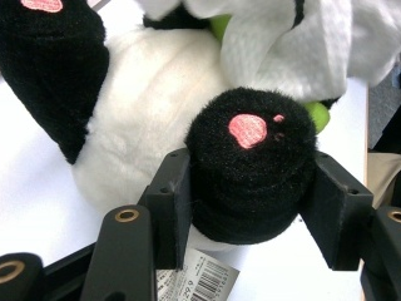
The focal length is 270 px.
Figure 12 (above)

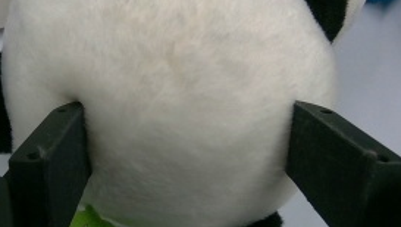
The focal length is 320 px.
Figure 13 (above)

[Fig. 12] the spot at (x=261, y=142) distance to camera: 8.4 centimeters
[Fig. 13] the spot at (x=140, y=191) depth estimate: 9.3 centimeters
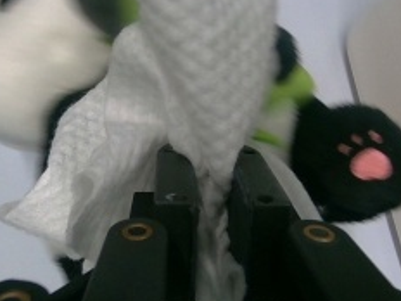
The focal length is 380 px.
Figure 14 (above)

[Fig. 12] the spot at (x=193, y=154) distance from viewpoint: 9.2 centimeters
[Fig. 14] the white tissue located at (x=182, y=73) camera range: 8.2 centimeters
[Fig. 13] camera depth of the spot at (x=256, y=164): 9.3 centimeters
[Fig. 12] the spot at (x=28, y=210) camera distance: 19.2 centimeters
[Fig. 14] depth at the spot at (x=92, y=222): 9.8 centimeters
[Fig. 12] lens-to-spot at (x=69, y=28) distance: 9.6 centimeters
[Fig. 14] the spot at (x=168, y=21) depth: 7.7 centimeters
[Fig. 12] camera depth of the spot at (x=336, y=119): 25.0 centimeters
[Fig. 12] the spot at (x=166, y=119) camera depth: 10.5 centimeters
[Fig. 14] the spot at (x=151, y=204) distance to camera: 8.3 centimeters
